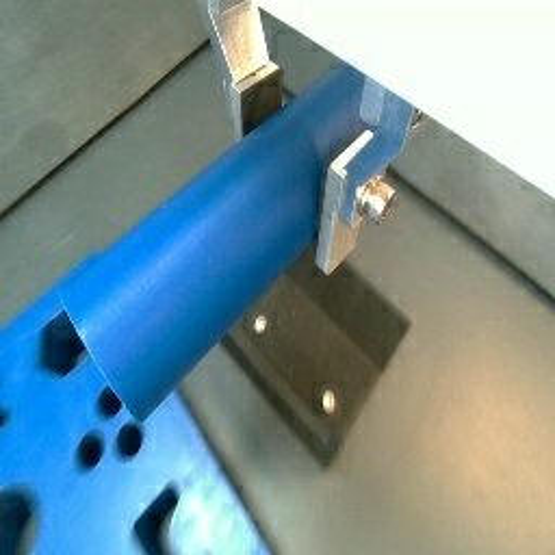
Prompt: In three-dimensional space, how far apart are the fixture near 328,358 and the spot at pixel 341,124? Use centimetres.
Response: about 17.9 cm

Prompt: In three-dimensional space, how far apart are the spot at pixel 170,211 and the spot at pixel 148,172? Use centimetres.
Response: about 29.1 cm

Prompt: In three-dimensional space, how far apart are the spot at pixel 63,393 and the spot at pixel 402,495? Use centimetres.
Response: about 25.3 cm

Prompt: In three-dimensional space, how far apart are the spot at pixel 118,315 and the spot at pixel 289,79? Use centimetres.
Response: about 36.8 cm

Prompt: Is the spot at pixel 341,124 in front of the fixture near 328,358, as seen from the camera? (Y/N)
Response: Y

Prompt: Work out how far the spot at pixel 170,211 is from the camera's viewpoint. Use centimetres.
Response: about 11.5 cm

